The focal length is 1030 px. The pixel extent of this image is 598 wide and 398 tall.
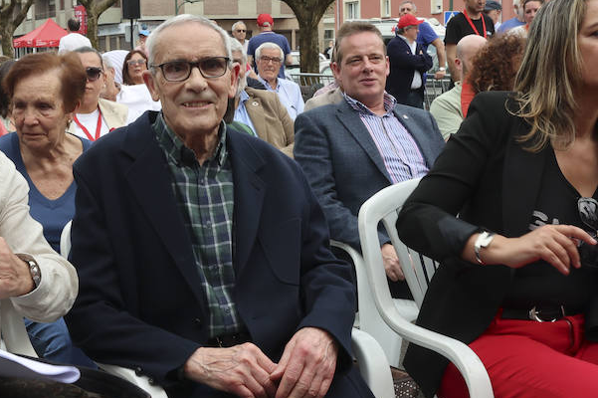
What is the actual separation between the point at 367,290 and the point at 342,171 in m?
0.85

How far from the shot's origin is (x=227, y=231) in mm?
2973

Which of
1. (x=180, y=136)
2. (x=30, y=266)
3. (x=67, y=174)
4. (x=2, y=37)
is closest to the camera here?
(x=30, y=266)

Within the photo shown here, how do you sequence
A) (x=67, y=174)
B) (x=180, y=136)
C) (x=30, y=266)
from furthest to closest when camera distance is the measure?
(x=67, y=174)
(x=180, y=136)
(x=30, y=266)

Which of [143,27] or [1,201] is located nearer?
[1,201]

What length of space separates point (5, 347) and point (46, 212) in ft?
3.94

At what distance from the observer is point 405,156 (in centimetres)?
496

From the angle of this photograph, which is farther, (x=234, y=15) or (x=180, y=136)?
(x=234, y=15)

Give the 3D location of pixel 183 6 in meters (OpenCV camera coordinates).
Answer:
(-6.51, -10.90, 57.76)

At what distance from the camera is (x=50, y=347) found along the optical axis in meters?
3.19

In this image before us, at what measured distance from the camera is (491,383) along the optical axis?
294 centimetres

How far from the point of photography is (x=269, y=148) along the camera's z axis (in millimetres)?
3108

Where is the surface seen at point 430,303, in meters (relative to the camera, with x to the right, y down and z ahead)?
(0.40, 0.32, 3.24)

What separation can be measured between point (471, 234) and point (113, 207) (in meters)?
1.02

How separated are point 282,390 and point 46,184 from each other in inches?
73.2

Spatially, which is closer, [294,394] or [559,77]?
[294,394]

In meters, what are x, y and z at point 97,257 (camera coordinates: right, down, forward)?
(-0.57, 0.16, 2.87)

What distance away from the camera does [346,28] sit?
5.33 m

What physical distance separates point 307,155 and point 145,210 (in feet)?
6.40

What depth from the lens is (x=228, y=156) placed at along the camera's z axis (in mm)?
3111

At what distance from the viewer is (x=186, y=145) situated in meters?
3.07

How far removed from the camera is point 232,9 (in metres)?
59.6

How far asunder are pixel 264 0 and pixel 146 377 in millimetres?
59421
